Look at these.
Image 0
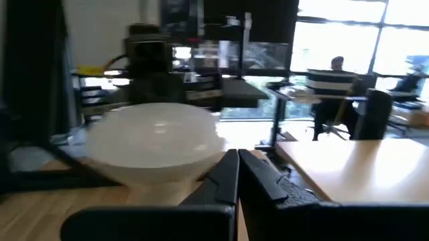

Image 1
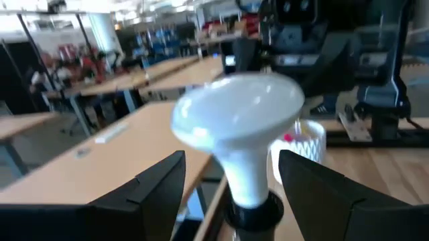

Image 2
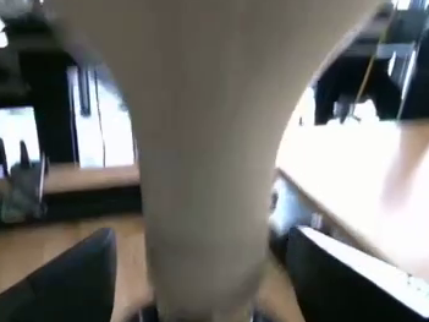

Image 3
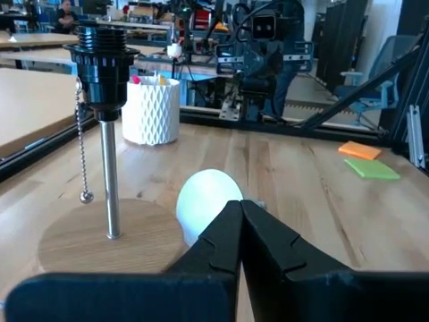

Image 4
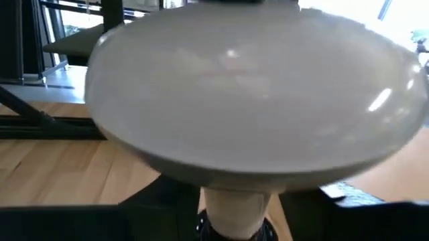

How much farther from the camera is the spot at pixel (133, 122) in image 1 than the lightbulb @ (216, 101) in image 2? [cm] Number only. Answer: 113.6
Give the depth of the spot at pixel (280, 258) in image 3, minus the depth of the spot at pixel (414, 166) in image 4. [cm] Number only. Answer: -61.4
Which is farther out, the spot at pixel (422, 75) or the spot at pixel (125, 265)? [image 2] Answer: spot at pixel (422, 75)
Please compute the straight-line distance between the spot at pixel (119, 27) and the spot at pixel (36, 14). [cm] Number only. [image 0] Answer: 83.8
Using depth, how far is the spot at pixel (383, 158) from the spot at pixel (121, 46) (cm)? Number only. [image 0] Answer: 256.3
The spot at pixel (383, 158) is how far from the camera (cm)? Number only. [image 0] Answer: 86.9
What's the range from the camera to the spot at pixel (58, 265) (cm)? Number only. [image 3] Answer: 25.1
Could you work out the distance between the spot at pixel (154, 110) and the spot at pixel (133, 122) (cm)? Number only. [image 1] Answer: 16.8
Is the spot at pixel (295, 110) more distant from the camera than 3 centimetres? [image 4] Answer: yes
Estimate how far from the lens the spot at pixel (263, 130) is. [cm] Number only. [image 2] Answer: 9.1
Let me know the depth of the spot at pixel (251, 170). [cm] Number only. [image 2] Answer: 9.6
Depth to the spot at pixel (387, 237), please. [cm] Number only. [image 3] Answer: 38.1
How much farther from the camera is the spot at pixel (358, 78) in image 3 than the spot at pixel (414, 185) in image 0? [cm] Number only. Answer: 272.6
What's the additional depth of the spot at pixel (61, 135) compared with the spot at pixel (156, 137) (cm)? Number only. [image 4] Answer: 44.8
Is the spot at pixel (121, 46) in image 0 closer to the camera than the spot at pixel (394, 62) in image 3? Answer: no
